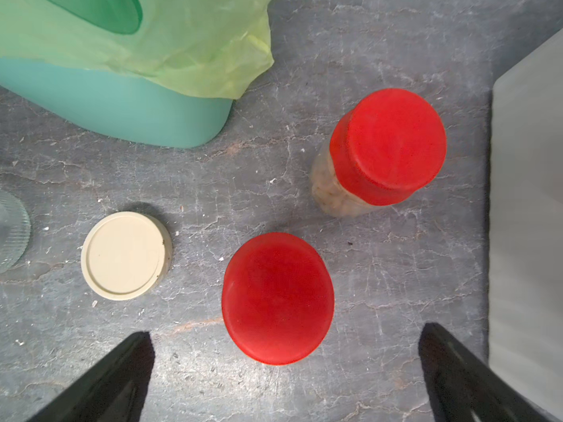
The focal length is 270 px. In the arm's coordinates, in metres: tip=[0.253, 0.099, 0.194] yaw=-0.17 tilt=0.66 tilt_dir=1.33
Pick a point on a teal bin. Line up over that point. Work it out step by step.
Teal bin: pixel (123, 106)
Spot straight below the gripper: (276, 317)
Error right in the image ~ -0.107 m
Error up in the image ~ 0.126 m
Image right, in the arm's axes = (cos(yaw), sin(yaw)) = (cos(-0.17), sin(-0.17)) = (0.986, -0.169)
Image up, in the arm's axes = (-sin(yaw), cos(yaw)) = (0.169, 0.986)
Move = error right * image right + error up * image up = -0.107 * (0.986, -0.169) + 0.126 * (0.169, 0.986) = (-0.084, 0.142) m
Target = tip + move = (0.253, 0.099) + (-0.084, 0.142) = (0.169, 0.241) m
Distance to move = sqrt((-0.084)**2 + 0.142**2) = 0.165 m
Lined up already (within 0.02 m)? 0.165 >= 0.02, so no
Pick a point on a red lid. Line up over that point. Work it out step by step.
Red lid: pixel (276, 283)
Spot straight below the gripper: (276, 317)
Error right in the image ~ 0.001 m
Error up in the image ~ 0.017 m
Image right, in the arm's axes = (cos(yaw), sin(yaw)) = (cos(-0.17), sin(-0.17)) = (0.986, -0.169)
Image up, in the arm's axes = (-sin(yaw), cos(yaw)) = (0.169, 0.986)
Move = error right * image right + error up * image up = 0.001 * (0.986, -0.169) + 0.017 * (0.169, 0.986) = (0.004, 0.017) m
Target = tip + move = (0.253, 0.099) + (0.004, 0.017) = (0.257, 0.116) m
Distance to move = sqrt(0.004**2 + 0.017**2) = 0.017 m
Lined up already (within 0.02 m)? 0.017 < 0.02, so yes
